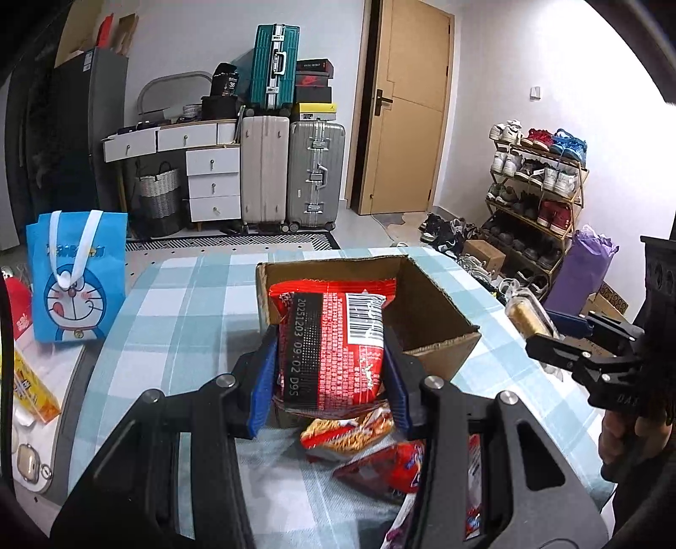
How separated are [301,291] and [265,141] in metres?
2.024

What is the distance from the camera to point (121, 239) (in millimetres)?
446

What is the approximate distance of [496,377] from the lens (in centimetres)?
37.0

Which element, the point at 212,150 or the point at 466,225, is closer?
the point at 212,150

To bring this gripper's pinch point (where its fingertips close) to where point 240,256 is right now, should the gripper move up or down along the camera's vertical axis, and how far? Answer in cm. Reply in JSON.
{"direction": "up", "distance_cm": 5.8}

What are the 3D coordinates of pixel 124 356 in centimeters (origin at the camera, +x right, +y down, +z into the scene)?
(-34.8, 15.3, 32.0)

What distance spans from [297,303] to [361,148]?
2697 mm

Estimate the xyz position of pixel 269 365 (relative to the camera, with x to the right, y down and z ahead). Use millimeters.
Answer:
(-22, 37, 90)

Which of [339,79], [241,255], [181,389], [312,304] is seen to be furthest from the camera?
[339,79]

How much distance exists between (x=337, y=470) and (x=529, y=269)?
2.386 metres

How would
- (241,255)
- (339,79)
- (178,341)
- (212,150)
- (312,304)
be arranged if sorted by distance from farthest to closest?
(339,79) > (212,150) > (241,255) > (178,341) > (312,304)

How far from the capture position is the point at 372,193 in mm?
2628

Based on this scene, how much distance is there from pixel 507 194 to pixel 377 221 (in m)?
1.332

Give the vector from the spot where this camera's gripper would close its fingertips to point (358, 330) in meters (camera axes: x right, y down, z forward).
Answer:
(0.012, -0.009, -0.028)

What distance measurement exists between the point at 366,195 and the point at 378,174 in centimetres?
25.9

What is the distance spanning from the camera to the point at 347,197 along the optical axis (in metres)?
2.751

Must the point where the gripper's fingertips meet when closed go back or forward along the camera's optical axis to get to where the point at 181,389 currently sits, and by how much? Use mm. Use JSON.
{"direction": "forward", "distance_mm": 170}

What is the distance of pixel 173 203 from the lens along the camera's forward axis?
1.843 m

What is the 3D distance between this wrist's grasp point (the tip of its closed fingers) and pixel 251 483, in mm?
245

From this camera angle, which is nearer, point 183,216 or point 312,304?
point 312,304

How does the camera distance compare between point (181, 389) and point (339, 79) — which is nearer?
point (181, 389)

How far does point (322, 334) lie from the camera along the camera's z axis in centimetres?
10.2

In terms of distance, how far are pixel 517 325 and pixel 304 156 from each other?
1.978 meters

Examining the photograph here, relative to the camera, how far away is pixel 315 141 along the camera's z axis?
189.1cm

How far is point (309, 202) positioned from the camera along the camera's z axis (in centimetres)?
210.5

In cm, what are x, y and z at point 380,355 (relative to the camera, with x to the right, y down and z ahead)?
(2.0, 3.5, 9.7)

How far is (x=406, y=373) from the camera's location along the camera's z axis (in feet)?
0.267
